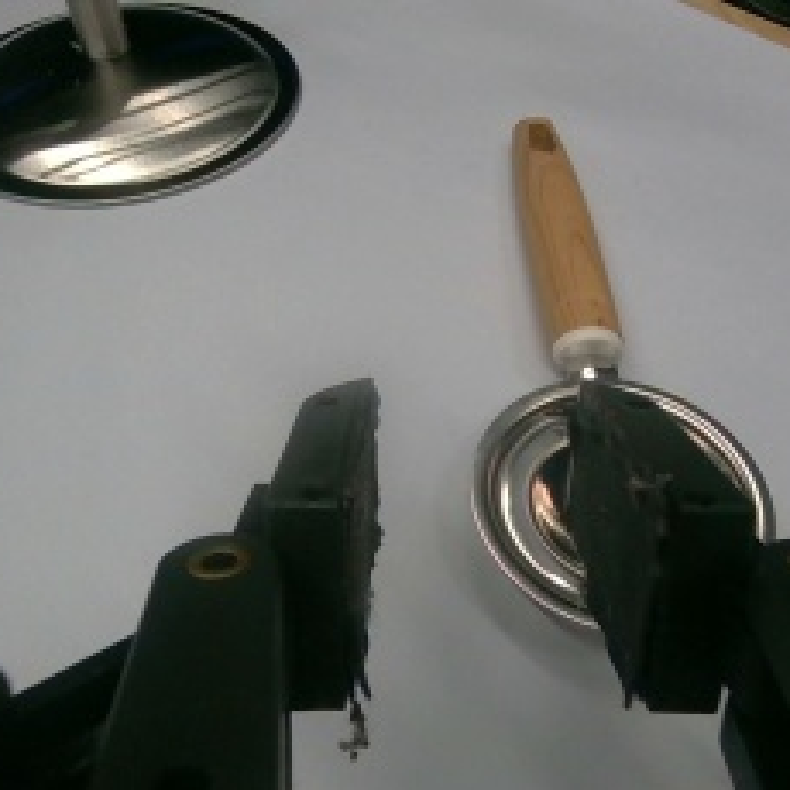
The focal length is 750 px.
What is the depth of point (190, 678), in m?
0.06
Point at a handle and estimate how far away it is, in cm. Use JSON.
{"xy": [571, 279], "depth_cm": 22.0}
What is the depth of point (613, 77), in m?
0.32
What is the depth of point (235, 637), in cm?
6.2
